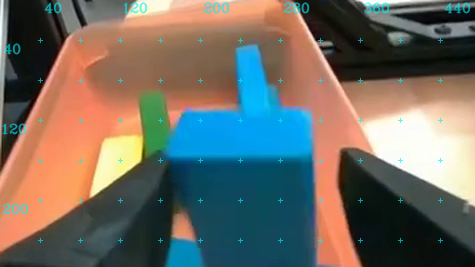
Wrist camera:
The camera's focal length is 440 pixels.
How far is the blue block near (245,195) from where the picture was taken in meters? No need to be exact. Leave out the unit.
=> 0.10
